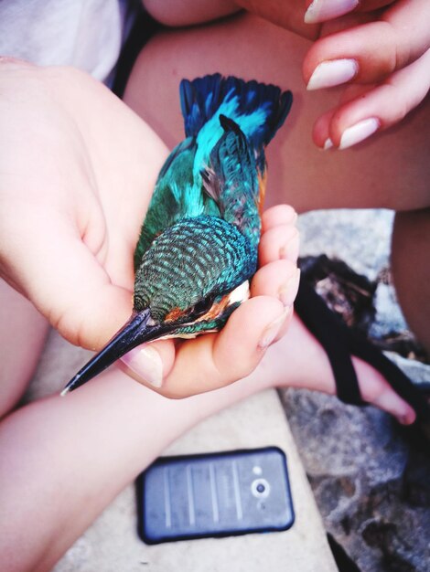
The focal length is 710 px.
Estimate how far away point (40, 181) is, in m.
0.475
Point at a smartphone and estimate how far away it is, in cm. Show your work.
Position in the image: (214, 494)
Endpoints: (139, 505), (289, 485)
Span in the image = sqrt((289 - 139)**2 + (505 - 485)**2) = 151 px
Actual span ~ 12.7 cm
Distance from the camera = focal length * actual span / span in the image = 710 * 12.7 / 151 = 59.7 cm
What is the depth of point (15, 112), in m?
0.499
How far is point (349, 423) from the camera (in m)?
0.725
